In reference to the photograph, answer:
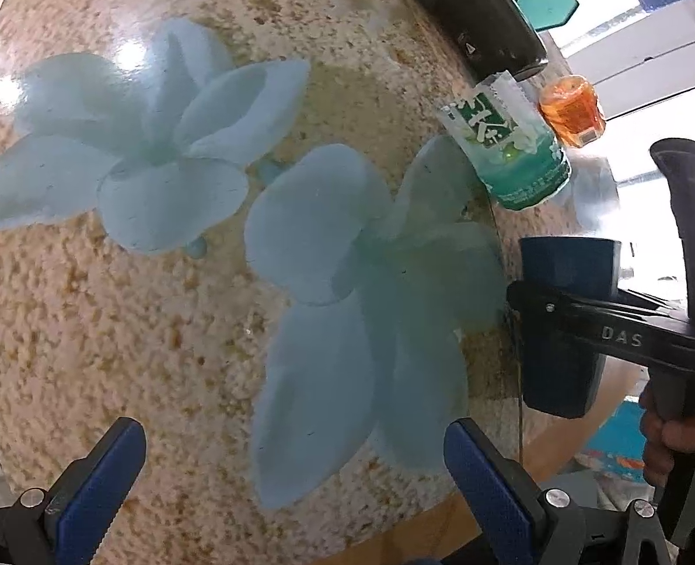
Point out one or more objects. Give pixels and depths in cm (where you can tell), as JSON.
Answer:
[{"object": "green bottle", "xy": [512, 147], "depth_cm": 18.7}, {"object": "table", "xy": [86, 304], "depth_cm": 12.7}, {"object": "orange jar", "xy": [573, 112], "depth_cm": 26.5}, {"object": "black cylinder", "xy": [465, 1]}]

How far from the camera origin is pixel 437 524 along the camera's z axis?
196 mm

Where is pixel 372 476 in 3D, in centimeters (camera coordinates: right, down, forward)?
(1.6, 10.7, 17.8)

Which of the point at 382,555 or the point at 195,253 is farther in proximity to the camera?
the point at 382,555

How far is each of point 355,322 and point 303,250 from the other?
45 mm

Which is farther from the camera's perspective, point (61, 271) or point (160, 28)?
point (160, 28)

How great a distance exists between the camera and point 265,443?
156 millimetres

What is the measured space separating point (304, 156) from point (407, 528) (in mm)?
229

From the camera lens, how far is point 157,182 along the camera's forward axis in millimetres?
147

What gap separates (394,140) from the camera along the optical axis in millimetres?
209

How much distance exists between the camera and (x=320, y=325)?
174 mm

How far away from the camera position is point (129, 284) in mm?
137

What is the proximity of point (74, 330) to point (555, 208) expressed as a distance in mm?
362

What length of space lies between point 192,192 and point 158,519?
161 mm

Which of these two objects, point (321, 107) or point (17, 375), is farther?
point (321, 107)

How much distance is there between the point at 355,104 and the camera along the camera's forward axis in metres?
0.20

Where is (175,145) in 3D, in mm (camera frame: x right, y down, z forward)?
(-81, -70, 152)

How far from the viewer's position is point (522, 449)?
23.8 centimetres
